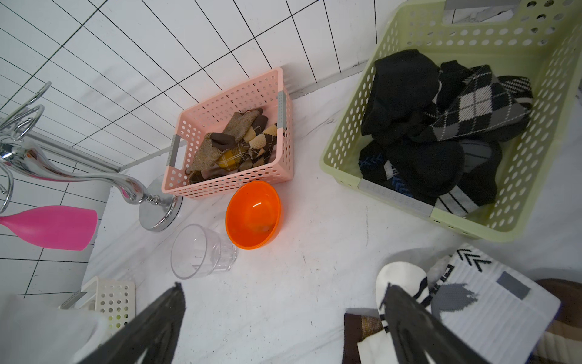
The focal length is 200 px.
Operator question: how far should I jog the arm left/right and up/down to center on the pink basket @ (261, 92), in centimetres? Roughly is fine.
left 5 centimeters, up 5 centimeters
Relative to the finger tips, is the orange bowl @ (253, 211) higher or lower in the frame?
higher
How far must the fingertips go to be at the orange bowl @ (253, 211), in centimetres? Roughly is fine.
30 centimeters
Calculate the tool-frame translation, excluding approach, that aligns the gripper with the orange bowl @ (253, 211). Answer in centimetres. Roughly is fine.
left 6 centimeters, down 14 centimeters
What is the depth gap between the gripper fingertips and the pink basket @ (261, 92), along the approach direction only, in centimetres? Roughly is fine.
43 centimeters
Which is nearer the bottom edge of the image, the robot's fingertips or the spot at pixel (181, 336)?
the spot at pixel (181, 336)
